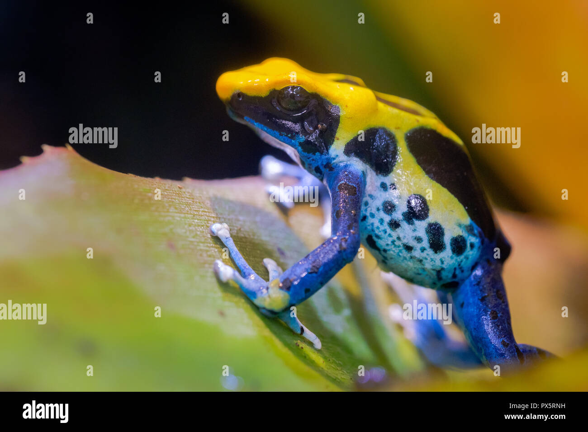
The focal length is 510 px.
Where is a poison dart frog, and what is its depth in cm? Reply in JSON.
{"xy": [377, 199], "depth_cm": 4.9}
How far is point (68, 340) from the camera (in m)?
0.033
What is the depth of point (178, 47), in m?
0.066
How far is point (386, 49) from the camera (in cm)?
7.2
